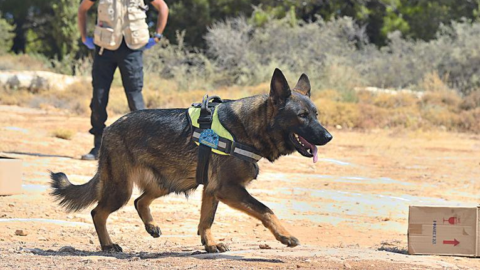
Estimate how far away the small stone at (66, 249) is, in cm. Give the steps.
Opposite edges: (58, 249), (76, 250)
Real span: about 12.6 cm
Span in pixels = sqrt((76 - 58)^2 + (250 - 249)^2) = 18 px
Focal length: about 730 px
Distance = focal length * real span / span in pixels = 730 * 12.6 / 18 = 511.0 cm
